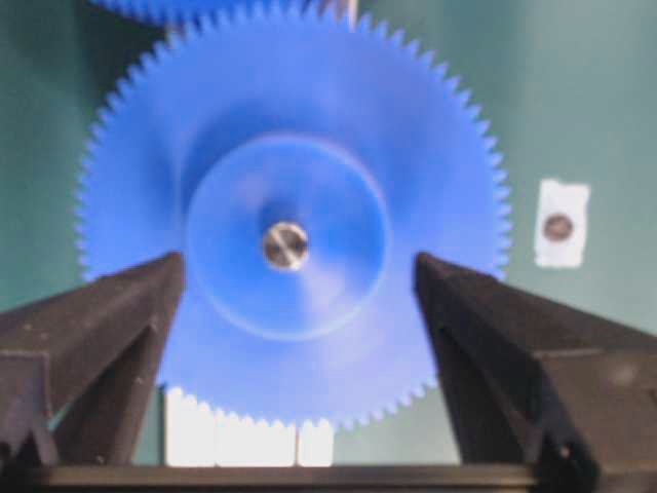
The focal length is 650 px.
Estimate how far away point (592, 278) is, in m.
0.24
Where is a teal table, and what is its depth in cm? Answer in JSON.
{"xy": [607, 103], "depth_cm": 23.3}
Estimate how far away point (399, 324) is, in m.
0.19
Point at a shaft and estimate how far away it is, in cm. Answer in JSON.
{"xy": [285, 244], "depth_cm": 15.9}
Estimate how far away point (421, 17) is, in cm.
22.9
